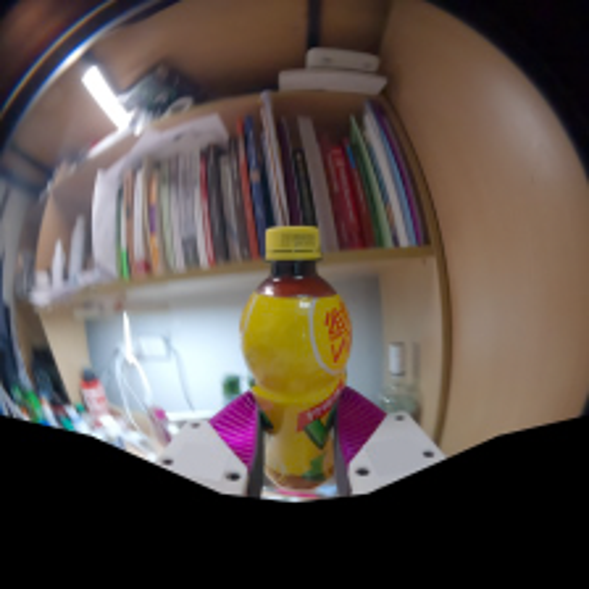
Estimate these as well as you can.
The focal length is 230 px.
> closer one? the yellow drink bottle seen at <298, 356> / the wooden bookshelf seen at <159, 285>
The yellow drink bottle.
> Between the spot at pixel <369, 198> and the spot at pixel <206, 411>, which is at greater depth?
The spot at pixel <206, 411>.
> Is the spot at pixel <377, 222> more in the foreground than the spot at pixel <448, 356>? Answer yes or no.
No.
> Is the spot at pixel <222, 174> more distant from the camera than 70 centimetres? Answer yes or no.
No.
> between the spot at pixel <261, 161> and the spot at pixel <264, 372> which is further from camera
The spot at pixel <261, 161>.
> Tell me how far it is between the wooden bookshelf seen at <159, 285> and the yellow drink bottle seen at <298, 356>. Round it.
About 31 centimetres.
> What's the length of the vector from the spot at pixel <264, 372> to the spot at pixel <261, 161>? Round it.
About 36 centimetres.
